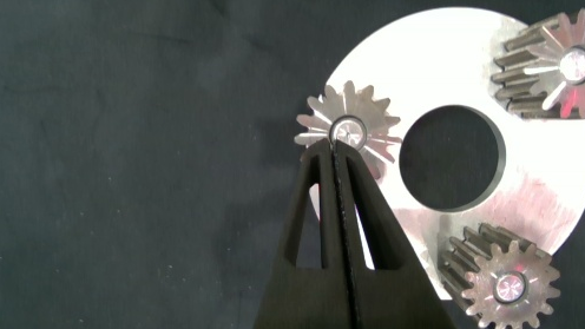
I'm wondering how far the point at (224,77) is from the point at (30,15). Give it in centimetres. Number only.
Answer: 9.5
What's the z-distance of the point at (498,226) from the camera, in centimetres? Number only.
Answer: 17.4
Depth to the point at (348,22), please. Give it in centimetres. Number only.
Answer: 17.7
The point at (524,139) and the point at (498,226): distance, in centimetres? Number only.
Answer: 4.1
